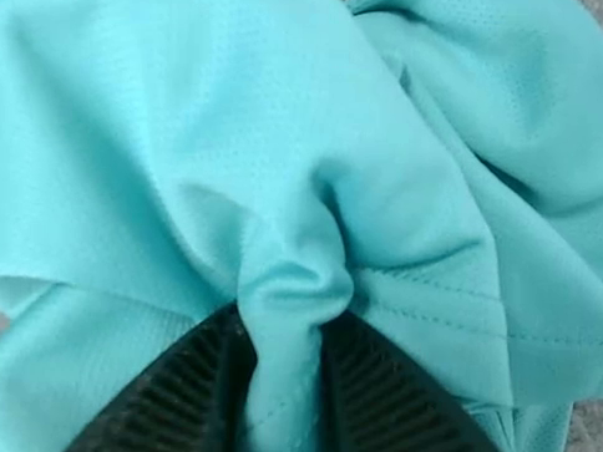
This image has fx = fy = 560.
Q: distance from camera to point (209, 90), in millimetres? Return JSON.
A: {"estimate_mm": 105}
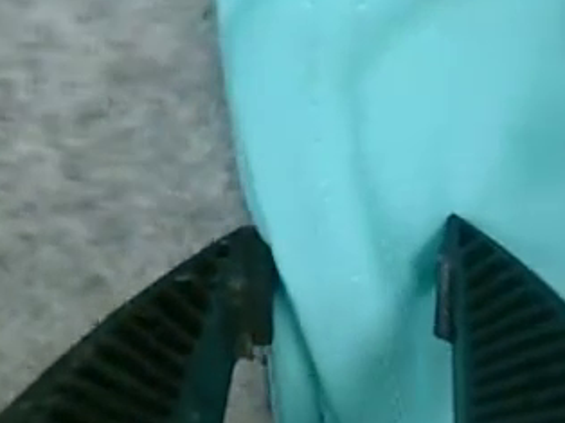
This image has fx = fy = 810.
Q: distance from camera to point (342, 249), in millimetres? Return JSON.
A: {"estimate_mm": 122}
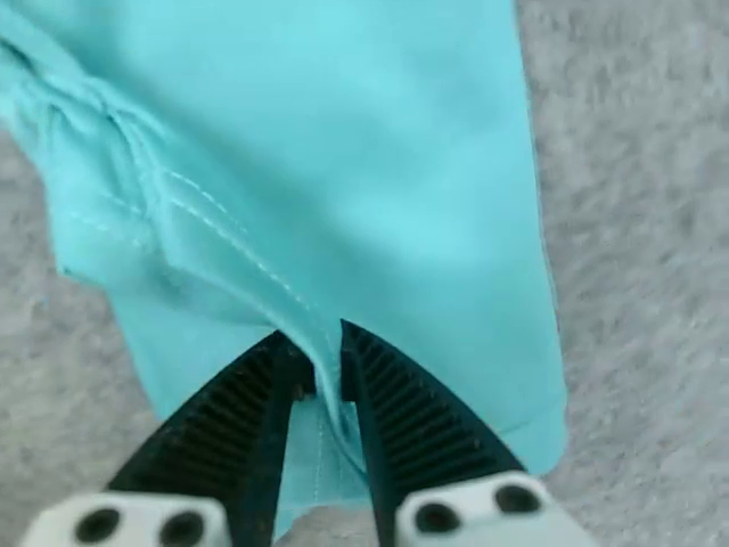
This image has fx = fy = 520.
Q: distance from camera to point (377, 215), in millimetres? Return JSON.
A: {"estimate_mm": 149}
